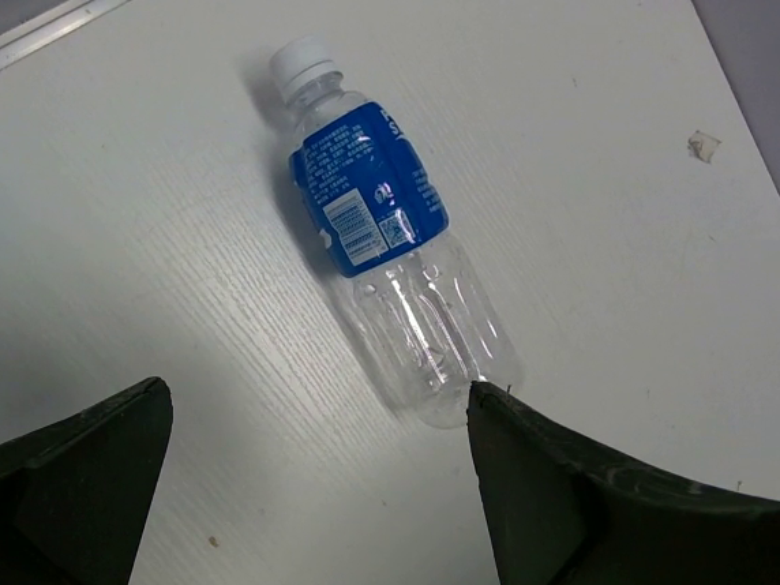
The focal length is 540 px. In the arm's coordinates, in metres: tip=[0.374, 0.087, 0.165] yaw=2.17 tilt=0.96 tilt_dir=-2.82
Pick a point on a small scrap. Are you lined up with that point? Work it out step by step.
Small scrap: pixel (702, 143)
Going straight down, the gripper lands at: (225, 368)
Error right in the picture ≈ 0.348 m
Error up in the picture ≈ 0.164 m
Picture right, in the arm's axes = (cos(yaw), sin(yaw)) = (cos(2.17), sin(2.17)) = (-0.564, 0.826)
Picture up, in the arm's axes = (-sin(yaw), cos(yaw)) = (-0.826, -0.564)
Move = error right × picture right + error up × picture up = 0.348 × (-0.564, 0.826) + 0.164 × (-0.826, -0.564) = (-0.332, 0.195) m
Goal = tip + move = (0.374, 0.087) + (-0.332, 0.195) = (0.042, 0.282) m
Length of the move = √((-0.332)² + 0.195²) = 0.385 m
Lined up (within 0.02 m)? 0.385 ≥ 0.02, so no
